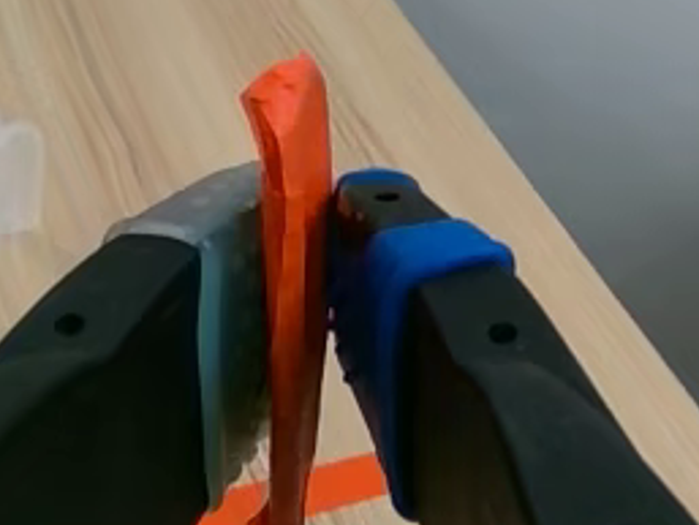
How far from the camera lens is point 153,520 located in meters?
0.101

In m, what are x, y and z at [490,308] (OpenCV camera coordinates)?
(0.013, 0.004, 0.094)

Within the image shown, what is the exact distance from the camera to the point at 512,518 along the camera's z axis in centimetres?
7.2

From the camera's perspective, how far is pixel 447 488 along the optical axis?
0.094 meters

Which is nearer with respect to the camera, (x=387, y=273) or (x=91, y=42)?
(x=387, y=273)

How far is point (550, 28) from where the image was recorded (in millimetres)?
922

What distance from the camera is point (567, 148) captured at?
99.4cm

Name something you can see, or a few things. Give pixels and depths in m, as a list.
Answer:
- clip (286, 248): 0.114 m

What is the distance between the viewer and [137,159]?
0.542 metres

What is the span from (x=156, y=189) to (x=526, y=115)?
53.3cm

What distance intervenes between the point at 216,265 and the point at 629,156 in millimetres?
921

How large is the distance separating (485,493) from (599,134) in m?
0.931

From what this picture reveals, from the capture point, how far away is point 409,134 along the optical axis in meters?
0.614

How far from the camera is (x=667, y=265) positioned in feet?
3.425

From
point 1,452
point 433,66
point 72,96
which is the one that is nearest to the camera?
point 1,452

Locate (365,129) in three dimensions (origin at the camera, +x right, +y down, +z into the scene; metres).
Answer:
(0.010, -0.077, 0.607)

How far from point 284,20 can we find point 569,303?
0.256m
